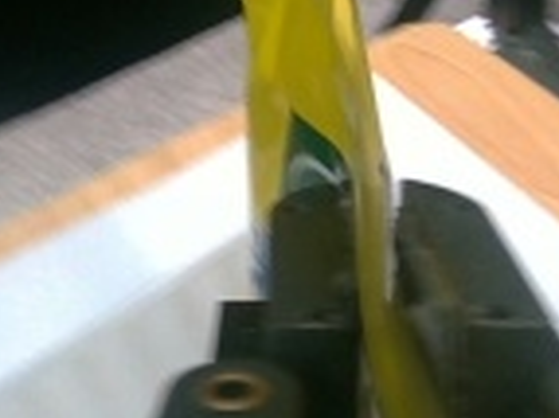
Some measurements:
camera depth of point (72,60) - 125.3 cm
point (1,201) depth from viewpoint - 132.8 cm
point (123,197) distance from lens - 38.0 cm
closer to viewer point (474,158) vs point (439,5) - point (474,158)
distance camera to point (525,142) - 37.4 cm
